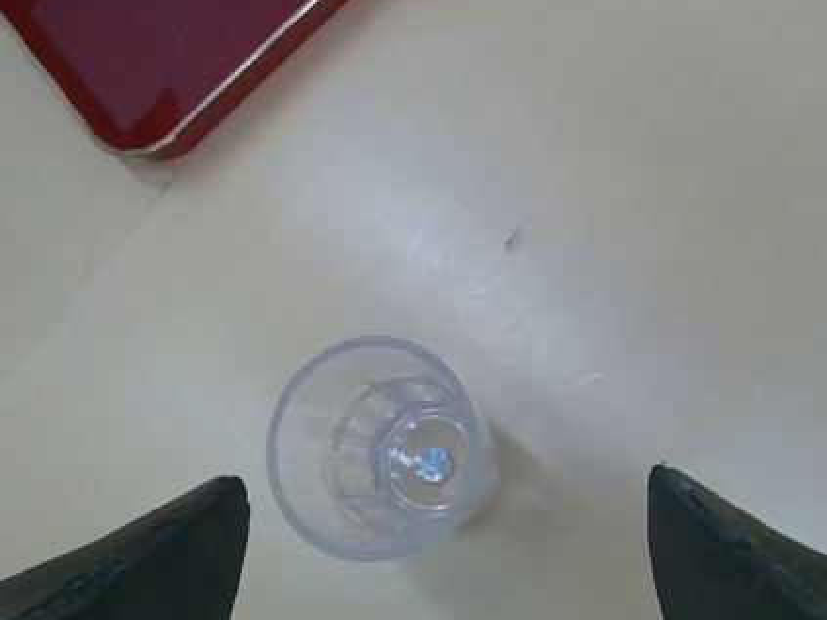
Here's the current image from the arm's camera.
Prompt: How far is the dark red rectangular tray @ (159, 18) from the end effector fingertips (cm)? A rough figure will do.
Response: 31 centimetres

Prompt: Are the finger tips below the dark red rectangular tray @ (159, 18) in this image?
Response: yes

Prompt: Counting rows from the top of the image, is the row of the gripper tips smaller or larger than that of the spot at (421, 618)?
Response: smaller

